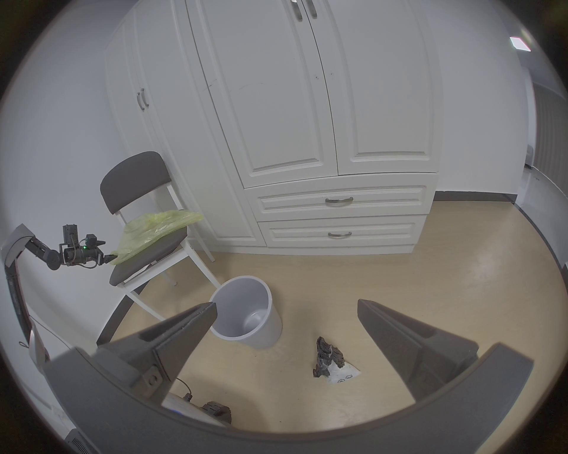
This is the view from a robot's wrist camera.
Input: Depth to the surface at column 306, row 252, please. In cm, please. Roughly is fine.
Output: About 84 centimetres
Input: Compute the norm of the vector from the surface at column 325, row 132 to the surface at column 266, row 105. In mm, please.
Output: About 219 millimetres
